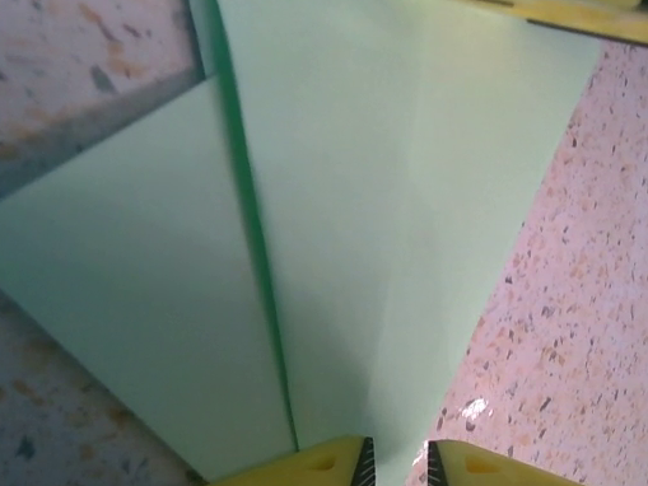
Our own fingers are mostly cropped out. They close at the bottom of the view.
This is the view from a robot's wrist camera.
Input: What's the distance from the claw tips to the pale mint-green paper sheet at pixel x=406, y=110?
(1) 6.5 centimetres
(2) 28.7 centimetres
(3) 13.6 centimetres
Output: (1) 6.5 centimetres
